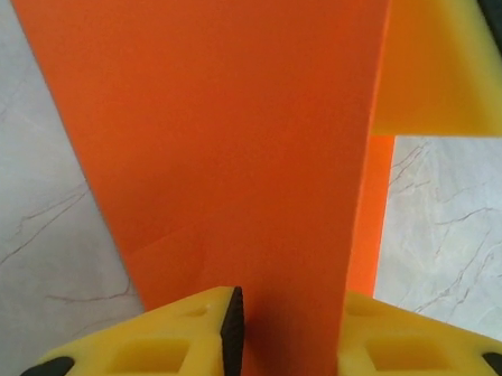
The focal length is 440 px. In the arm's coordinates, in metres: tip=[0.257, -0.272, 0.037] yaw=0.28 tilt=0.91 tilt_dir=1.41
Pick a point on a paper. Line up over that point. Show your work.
Paper: pixel (224, 75)
Spot straight below the gripper: (276, 310)
Error right in the picture: about -0.006 m
Error up in the picture: about 0.061 m
Picture right, in the arm's axes = (cos(yaw), sin(yaw)) = (cos(0.28), sin(0.28)) = (0.961, 0.276)
Picture up, in the arm's axes = (-sin(yaw), cos(yaw)) = (-0.276, 0.961)
Move = error right * picture right + error up * picture up = -0.006 * (0.961, 0.276) + 0.061 * (-0.276, 0.961) = (-0.023, 0.057) m
Target = tip + move = (0.257, -0.272) + (-0.023, 0.057) = (0.234, -0.215) m
Length of the move = sqrt((-0.023)^2 + 0.057^2) = 0.061 m
Lined up already (within 0.02 m)? 0.061 >= 0.02, so no
